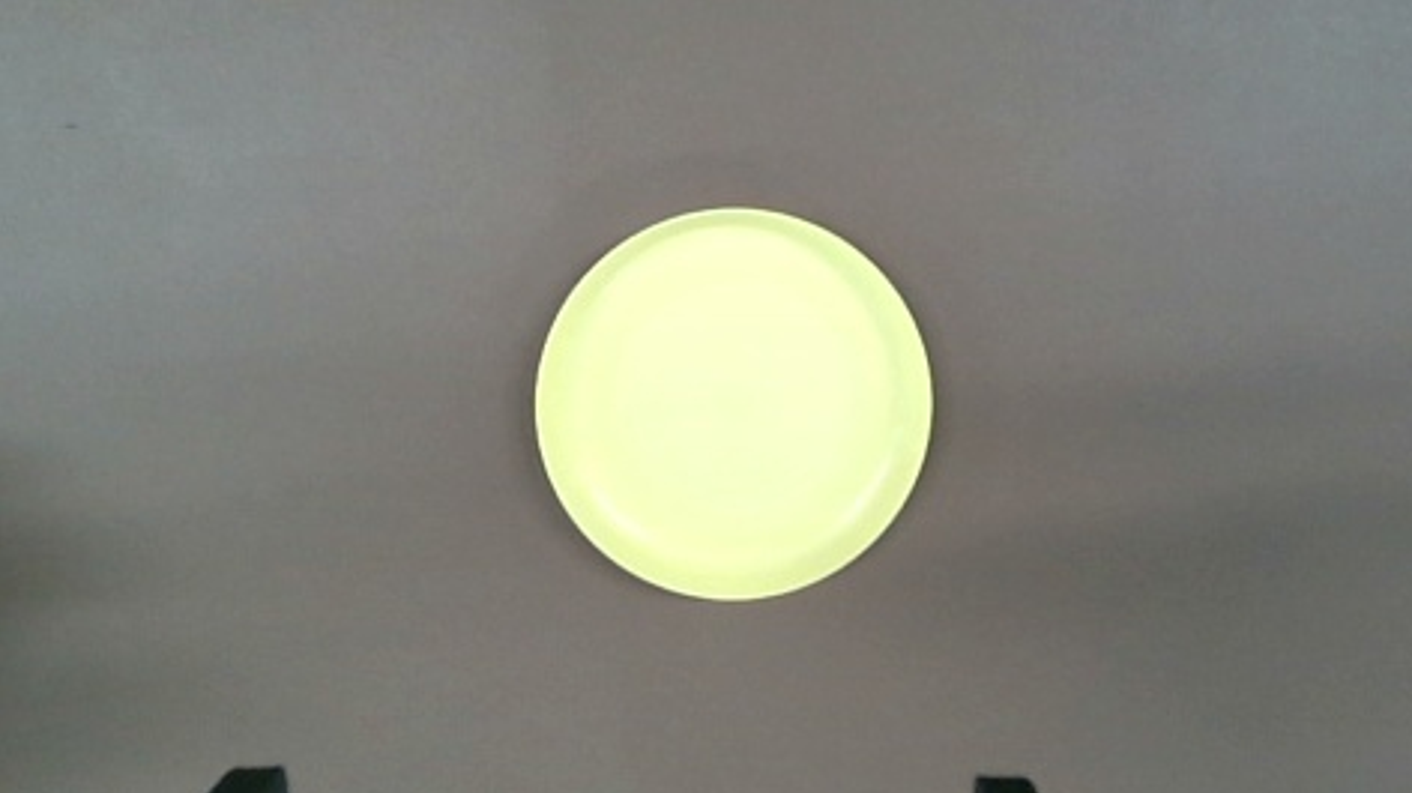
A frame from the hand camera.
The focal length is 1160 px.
Query: 460 millimetres: is the yellow plate near [734, 372] wider than that?
Result: Nope
Query: Work out how far the yellow plate near [734, 372] is from the camera's viewpoint. Report lengths in mm. Number only.
Result: 547
